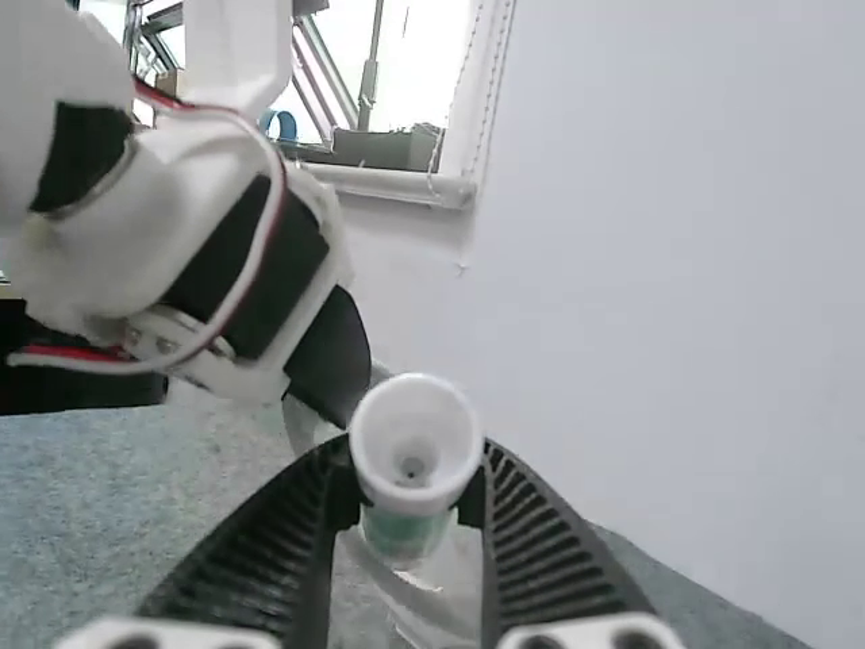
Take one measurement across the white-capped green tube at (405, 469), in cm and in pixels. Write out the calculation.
True size ≈ 2.3 cm
Endpoints: (357, 476), (482, 460)
Size in pixels = √((482 - 357)² + (476 - 460)²) = 126 px
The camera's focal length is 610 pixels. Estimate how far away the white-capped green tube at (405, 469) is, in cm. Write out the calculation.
Depth = focal length · true size / size in pixels = 610 · 2.3 / 126 = 11.1 cm
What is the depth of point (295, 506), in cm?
10.0
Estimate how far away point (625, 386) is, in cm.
51.1
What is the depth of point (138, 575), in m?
0.323
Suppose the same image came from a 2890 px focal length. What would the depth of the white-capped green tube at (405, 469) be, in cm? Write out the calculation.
Depth = focal length · true size / size in pixels = 2890 · 2.3 / 126 = 52.8 cm
